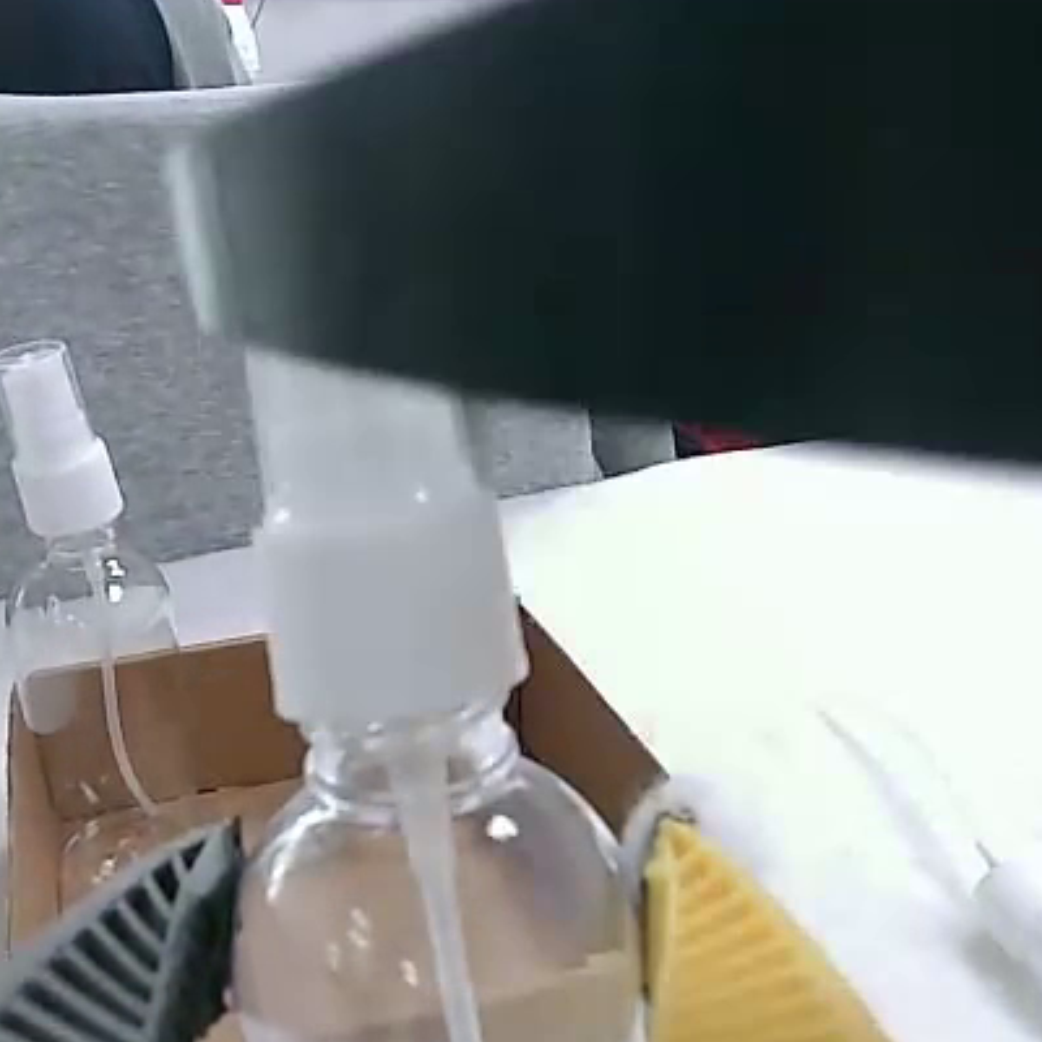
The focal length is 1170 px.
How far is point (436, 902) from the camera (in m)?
0.107
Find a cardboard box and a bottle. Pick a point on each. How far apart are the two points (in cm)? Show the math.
Cardboard box: pixel (214, 751), depth ≈ 37.7 cm
Bottle: pixel (92, 605), depth ≈ 32.3 cm
Gap across the image ≈ 5.4 cm
Depth gap = 37.7 - 32.3 = 5.4 cm
Total distance = √(gap across the image² + depth gap²) = √(5.4² + 5.4²) = 7.6 cm
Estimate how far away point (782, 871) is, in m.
0.345
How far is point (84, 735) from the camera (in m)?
0.352
